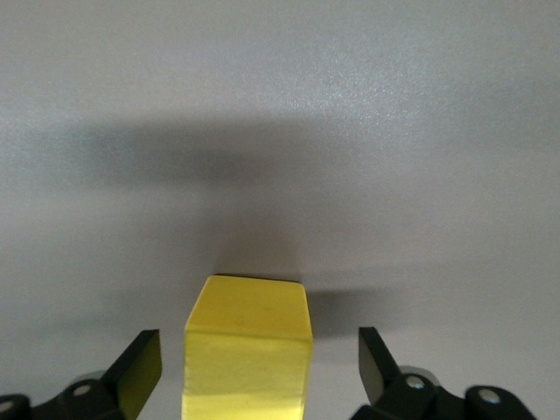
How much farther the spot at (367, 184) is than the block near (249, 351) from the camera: 0.031 m.
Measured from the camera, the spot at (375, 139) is 0.156 m away.
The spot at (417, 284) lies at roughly 0.174 m from the camera.
